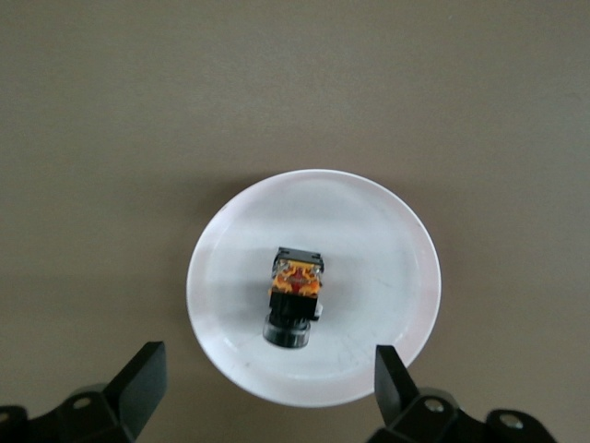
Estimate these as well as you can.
what sideways move puts the gripper in line with the plate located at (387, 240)?
a. right: 3.1 inches b. left: 3.1 inches
a
To point my fingers straight at the plate, up or down in my image?
a. down b. up
b
How far does the arm still need to advance before the fingertips are even with the switch?
a. 5.0 inches b. 2.1 inches c. 3.3 inches
c
Looking at the gripper, is the switch off to its left or its right?
a. right b. left
a
What forward advance puts the fingertips level with the plate?
a. 2.9 inches b. 2.0 inches c. 4.2 inches
c
